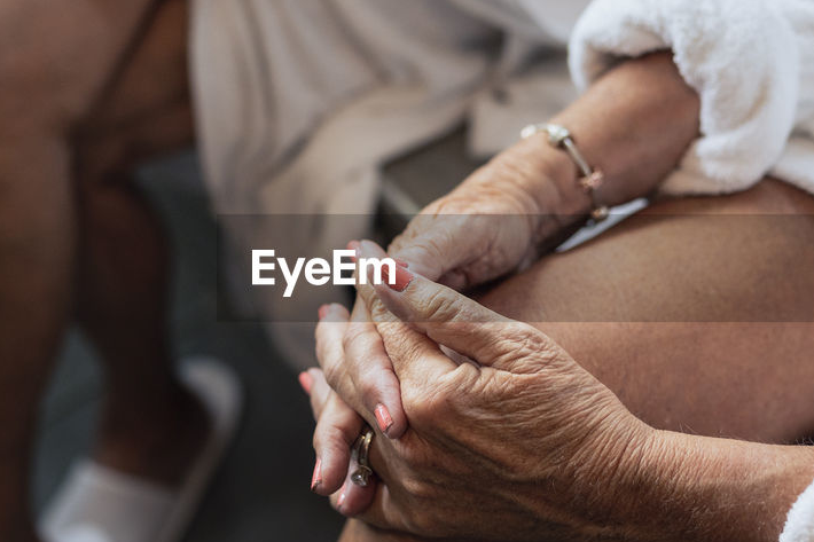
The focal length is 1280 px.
How long is the silver bracelet at pixel (579, 164)?
(a) 34 mm
(b) 60 mm
(b)
